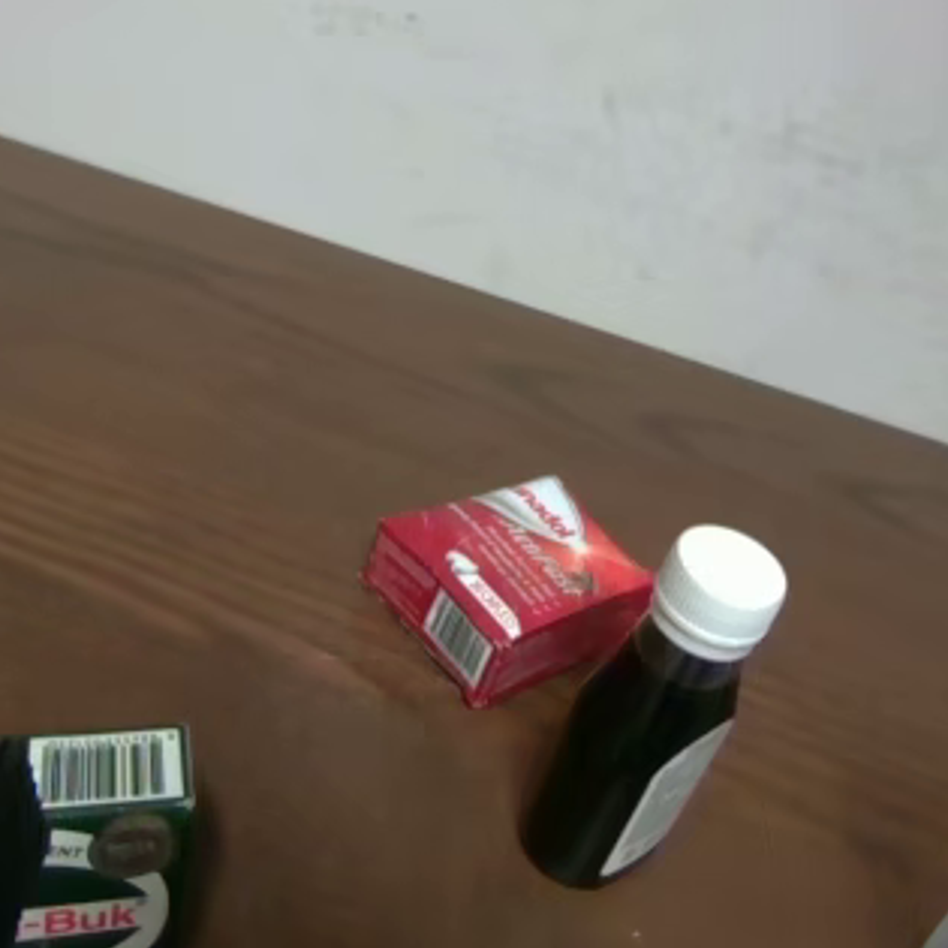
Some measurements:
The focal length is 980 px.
the bottle at (648, 720) measured width:
3.8 cm
